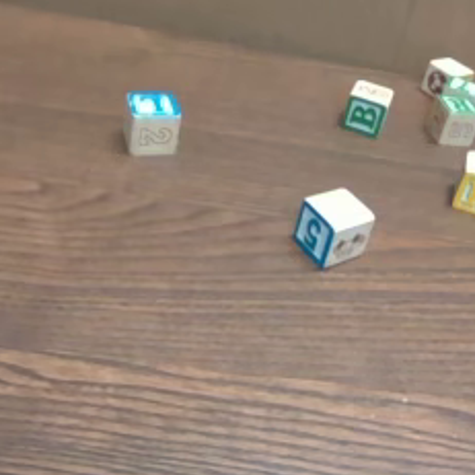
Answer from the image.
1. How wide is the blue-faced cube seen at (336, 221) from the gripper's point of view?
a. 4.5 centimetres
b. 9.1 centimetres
a
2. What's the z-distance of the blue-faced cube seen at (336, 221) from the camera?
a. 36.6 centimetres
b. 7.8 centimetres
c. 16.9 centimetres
a
